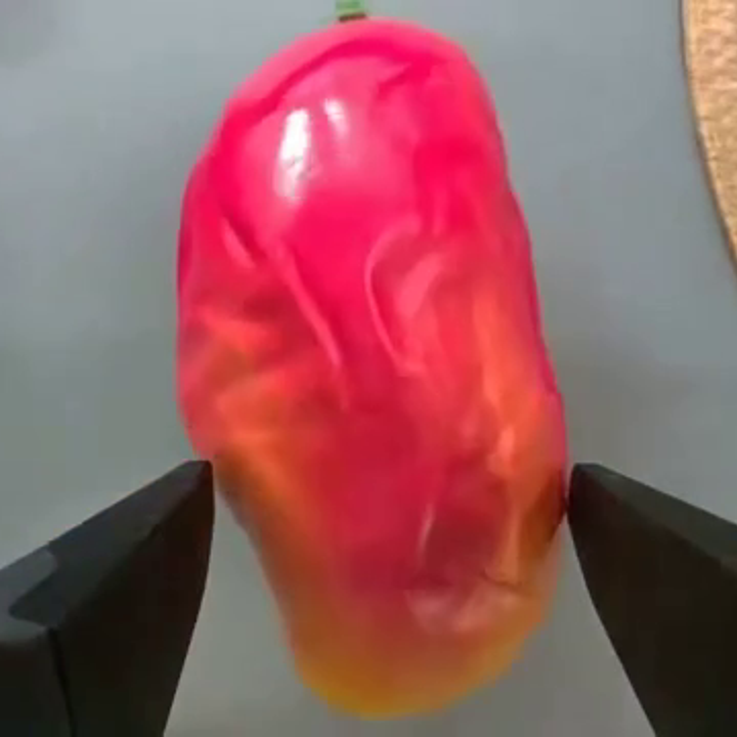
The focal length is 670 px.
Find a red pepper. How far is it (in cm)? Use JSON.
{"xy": [373, 369], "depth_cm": 9.1}
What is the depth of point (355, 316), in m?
0.09
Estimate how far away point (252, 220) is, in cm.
9.4
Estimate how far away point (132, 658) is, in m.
0.07
